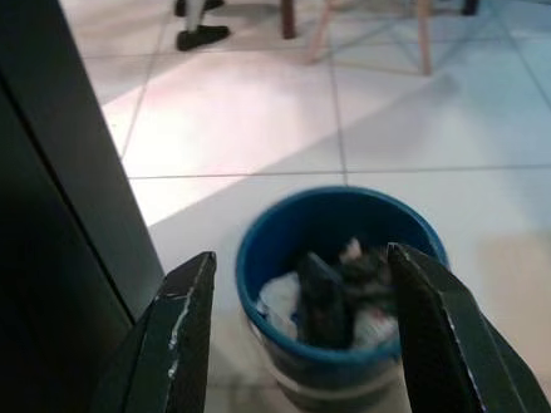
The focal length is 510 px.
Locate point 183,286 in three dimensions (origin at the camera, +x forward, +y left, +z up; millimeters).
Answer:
(95, 17, -15)

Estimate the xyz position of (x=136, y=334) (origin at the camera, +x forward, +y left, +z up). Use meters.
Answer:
(0.085, 0.023, -0.021)

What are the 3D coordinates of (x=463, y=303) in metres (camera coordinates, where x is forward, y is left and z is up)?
(0.084, -0.030, -0.016)

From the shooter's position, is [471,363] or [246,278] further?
[246,278]

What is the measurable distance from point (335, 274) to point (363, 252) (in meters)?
0.085

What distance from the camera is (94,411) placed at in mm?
70

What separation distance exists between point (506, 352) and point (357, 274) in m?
0.719

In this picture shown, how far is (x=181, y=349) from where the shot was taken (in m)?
0.079

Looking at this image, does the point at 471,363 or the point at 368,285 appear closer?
the point at 471,363

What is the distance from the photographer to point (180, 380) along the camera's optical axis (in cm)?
7.7

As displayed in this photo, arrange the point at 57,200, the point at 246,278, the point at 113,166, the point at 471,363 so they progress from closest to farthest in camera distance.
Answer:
the point at 471,363 < the point at 57,200 < the point at 113,166 < the point at 246,278

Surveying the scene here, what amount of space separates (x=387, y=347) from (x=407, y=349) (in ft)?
1.956

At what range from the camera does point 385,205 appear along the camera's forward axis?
31.25 inches

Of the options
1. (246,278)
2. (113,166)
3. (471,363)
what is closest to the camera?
(471,363)

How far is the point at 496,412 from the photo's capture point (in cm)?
7.0

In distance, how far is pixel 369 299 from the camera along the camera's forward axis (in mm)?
784

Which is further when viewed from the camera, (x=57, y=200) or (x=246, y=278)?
(x=246, y=278)

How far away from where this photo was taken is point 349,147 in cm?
123.4

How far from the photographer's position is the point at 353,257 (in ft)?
2.717

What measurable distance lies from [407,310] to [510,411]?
28 mm

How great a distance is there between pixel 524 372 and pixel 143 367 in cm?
5.5

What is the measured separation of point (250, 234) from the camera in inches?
29.21
